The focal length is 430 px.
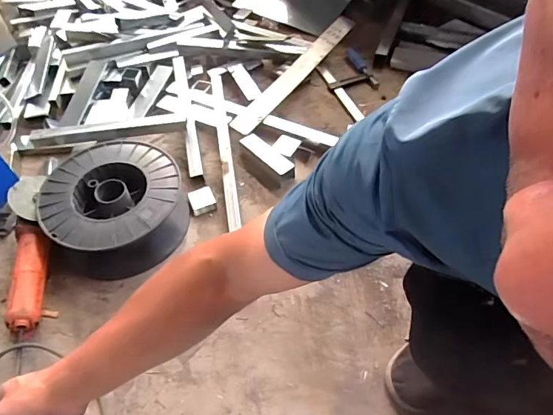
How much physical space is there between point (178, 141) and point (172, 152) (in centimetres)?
3.6

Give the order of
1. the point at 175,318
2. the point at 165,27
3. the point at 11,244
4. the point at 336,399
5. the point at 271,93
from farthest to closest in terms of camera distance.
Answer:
1. the point at 165,27
2. the point at 271,93
3. the point at 11,244
4. the point at 336,399
5. the point at 175,318

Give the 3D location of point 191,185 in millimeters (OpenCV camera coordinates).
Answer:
(-185, -48, 927)

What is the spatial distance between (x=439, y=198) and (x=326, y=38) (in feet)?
3.551

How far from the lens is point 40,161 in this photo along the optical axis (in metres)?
1.027

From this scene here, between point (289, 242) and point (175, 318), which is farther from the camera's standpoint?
point (175, 318)

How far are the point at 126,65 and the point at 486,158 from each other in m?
1.134

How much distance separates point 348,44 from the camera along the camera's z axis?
125.6 centimetres

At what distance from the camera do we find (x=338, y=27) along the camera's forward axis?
1255 millimetres

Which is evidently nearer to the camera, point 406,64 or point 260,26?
point 406,64

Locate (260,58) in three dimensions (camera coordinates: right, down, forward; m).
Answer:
(-0.044, -0.415, 1.198)

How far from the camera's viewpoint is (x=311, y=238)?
34.5 centimetres

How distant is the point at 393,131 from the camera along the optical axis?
25.4 cm

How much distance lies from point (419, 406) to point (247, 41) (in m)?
0.987

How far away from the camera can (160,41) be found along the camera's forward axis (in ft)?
3.995

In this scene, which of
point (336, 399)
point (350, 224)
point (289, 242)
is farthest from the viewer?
point (336, 399)

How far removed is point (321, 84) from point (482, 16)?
1.781 ft

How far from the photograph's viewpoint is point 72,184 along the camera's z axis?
81.4 cm

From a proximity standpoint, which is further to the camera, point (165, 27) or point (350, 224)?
point (165, 27)

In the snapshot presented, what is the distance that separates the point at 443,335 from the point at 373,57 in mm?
822

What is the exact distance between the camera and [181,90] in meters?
1.122

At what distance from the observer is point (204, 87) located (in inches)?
45.47

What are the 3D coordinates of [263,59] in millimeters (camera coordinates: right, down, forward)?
(-36, -412, 1196)
